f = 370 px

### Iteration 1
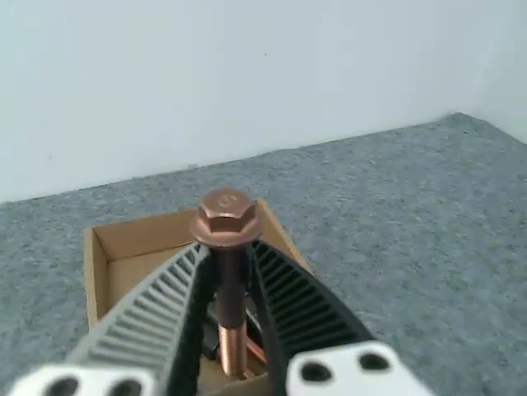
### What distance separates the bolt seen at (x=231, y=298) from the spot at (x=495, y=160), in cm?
Roughly 48.0cm.

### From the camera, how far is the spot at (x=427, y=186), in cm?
The spot at (x=427, y=186) sits about 42.8cm away.

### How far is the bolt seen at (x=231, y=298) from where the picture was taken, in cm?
The bolt seen at (x=231, y=298) sits about 12.6cm away.


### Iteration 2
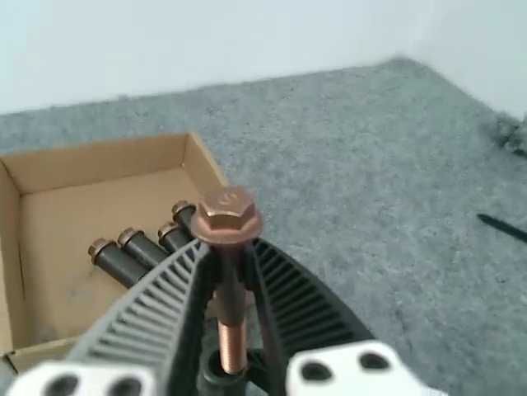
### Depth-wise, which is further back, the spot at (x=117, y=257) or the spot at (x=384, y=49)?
The spot at (x=384, y=49), by depth.

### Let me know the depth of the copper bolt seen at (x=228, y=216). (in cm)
About 10.8cm from the camera.

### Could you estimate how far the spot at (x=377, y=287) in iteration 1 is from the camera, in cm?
The camera is 30.6cm from the spot at (x=377, y=287) in iteration 1.


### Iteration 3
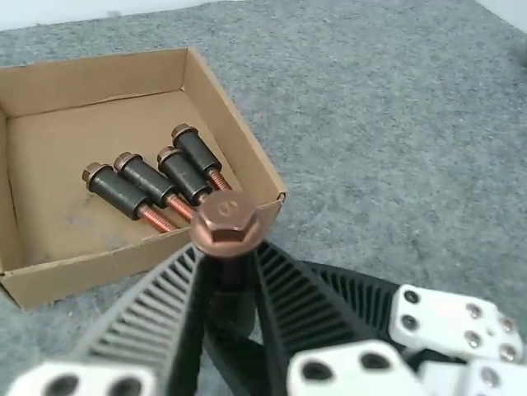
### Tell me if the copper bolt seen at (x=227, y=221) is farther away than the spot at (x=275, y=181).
No

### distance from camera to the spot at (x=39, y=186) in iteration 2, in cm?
Around 28.8cm.


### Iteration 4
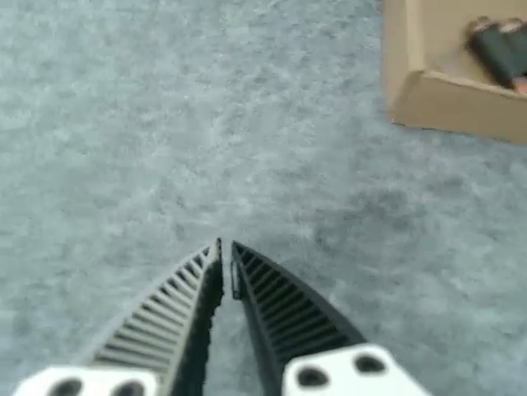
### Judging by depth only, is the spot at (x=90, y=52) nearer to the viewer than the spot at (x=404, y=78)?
No

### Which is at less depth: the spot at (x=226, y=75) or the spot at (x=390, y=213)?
That's the spot at (x=390, y=213).

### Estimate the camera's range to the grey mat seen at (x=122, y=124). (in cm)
It's 19.6cm away.


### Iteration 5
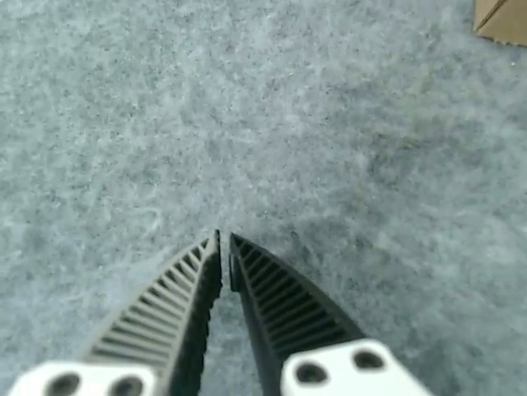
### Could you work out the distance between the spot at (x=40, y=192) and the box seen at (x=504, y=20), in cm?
Just about 19.6cm.

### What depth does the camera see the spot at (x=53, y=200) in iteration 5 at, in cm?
The camera is 15.2cm from the spot at (x=53, y=200) in iteration 5.

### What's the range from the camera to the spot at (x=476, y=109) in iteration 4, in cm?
Estimated at 17.6cm.

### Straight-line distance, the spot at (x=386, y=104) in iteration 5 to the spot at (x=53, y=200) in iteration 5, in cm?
roughly 14.1cm

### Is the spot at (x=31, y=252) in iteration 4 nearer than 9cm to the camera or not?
No

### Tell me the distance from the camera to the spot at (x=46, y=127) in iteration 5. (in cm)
It's roughly 15.7cm from the lens.

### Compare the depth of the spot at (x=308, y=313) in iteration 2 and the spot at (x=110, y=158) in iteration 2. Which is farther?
The spot at (x=110, y=158) in iteration 2, by depth.

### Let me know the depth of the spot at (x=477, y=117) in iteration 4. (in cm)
That's 17.9cm.

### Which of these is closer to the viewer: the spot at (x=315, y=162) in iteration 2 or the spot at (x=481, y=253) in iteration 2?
Looks like the spot at (x=481, y=253) in iteration 2.

